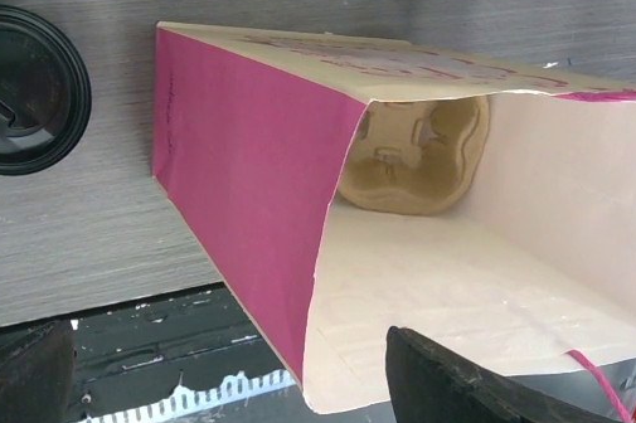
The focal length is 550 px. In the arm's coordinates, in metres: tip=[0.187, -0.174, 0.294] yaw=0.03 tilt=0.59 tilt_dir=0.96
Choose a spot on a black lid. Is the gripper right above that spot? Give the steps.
Black lid: pixel (3, 81)
Where the gripper would land: (87, 147)
Offset right in the picture ≈ -0.050 m
Offset up in the picture ≈ 0.050 m
Picture right, in the arm's axes = (cos(yaw), sin(yaw)) = (cos(0.03), sin(0.03)) = (1.000, 0.030)
Picture up, in the arm's axes = (-sin(yaw), cos(yaw)) = (-0.030, 1.000)
Move = offset right · picture right + offset up · picture up = -0.050 · (1.000, 0.030) + 0.050 · (-0.030, 1.000) = (-0.052, 0.049) m
Goal = tip + move = (0.187, -0.174) + (-0.052, 0.049) = (0.135, -0.125) m
Length of the move = √((-0.052)² + 0.049²) = 0.071 m
Lined up (within 0.02 m)? 0.071 ≥ 0.02, so no
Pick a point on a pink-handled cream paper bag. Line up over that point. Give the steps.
Pink-handled cream paper bag: pixel (600, 207)
Where the gripper would land: (87, 147)
Offset right in the picture ≈ 0.249 m
Offset up in the picture ≈ -0.012 m
Picture right, in the arm's axes = (cos(yaw), sin(yaw)) = (cos(0.03), sin(0.03)) = (1.000, 0.030)
Picture up, in the arm's axes = (-sin(yaw), cos(yaw)) = (-0.030, 1.000)
Move = offset right · picture right + offset up · picture up = 0.249 · (1.000, 0.030) + (-0.012) · (-0.030, 1.000) = (0.249, -0.005) m
Goal = tip + move = (0.187, -0.174) + (0.249, -0.005) = (0.436, -0.179) m
Length of the move = √(0.249² + (-0.005)²) = 0.249 m
Lined up before the move (within 0.02 m)? 0.249 ≥ 0.02, so no
